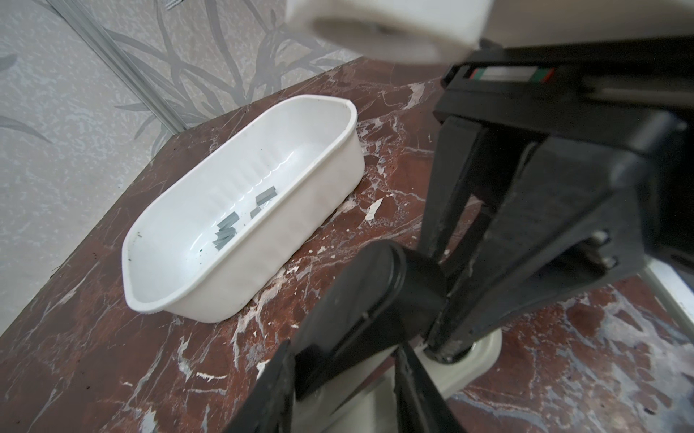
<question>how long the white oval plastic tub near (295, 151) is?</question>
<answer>Roughly 233mm.</answer>
